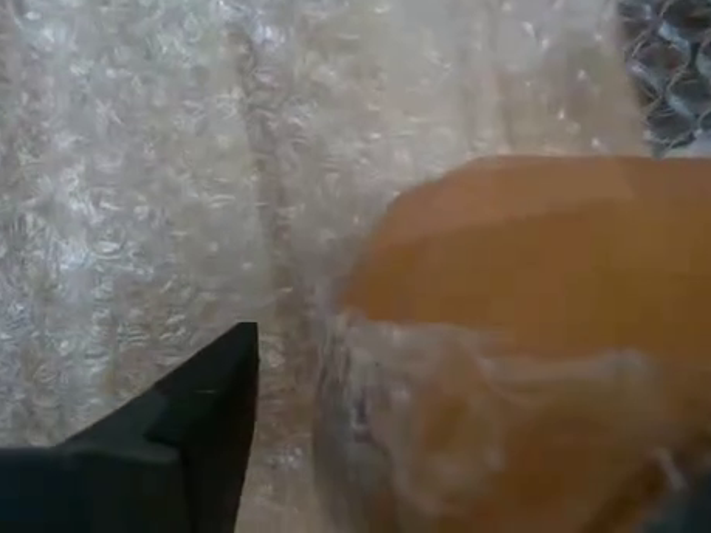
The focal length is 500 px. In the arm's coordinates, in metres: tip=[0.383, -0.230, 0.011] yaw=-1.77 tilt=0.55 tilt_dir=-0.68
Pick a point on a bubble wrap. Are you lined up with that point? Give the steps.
Bubble wrap: pixel (110, 152)
Where the gripper would land: (311, 342)
Offset right in the image: about -0.051 m
Offset up in the image: about 0.047 m
Image right, in the arm's axes = (cos(yaw), sin(yaw)) = (cos(-1.77), sin(-1.77)) = (-0.198, -0.980)
Image up, in the arm's axes = (-sin(yaw), cos(yaw)) = (0.980, -0.198)
Move = offset right * image right + offset up * image up = -0.051 * (-0.198, -0.980) + 0.047 * (0.980, -0.198) = (0.056, 0.041) m
Target = tip + move = (0.383, -0.230) + (0.056, 0.041) = (0.439, -0.189) m
Distance to move = sqrt(0.056^2 + 0.041^2) = 0.069 m
Lined up (within 0.02 m)? 0.069 >= 0.02, so no
